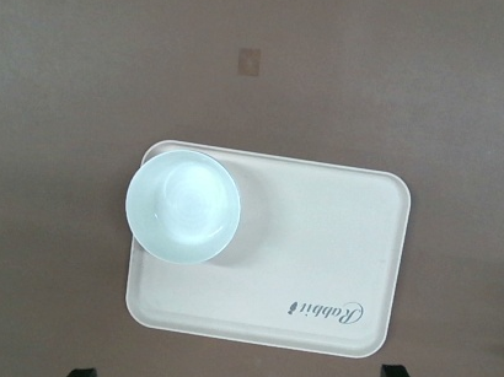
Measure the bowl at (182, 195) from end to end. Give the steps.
Physical size: about 11.9 cm
Edges: (126, 206), (240, 206)
Apparent size = 240 - 126 = 114 px
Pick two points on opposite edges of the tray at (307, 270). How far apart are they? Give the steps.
Physical size: about 22.1 cm
Edges: (252, 343), (280, 157)
Apparent size = sqrt((280 - 252)^2 + (343 - 157)^2) = 188 px
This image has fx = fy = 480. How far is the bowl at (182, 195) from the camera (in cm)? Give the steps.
Distance = focal length * physical size / apparent size = 480 * 11.9 / 114 = 50.1 cm
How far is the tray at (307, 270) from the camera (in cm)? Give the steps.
Distance = focal length * physical size / apparent size = 480 * 22.1 / 188 = 56.4 cm
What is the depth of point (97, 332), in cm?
56.7
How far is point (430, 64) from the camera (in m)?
0.524
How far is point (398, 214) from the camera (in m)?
0.542
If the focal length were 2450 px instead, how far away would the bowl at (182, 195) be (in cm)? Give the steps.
Distance = focal length * physical size / apparent size = 2450 * 11.9 / 114 = 255.7 cm
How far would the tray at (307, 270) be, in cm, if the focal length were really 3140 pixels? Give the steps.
Distance = focal length * physical size / apparent size = 3140 * 22.1 / 188 = 369.1 cm
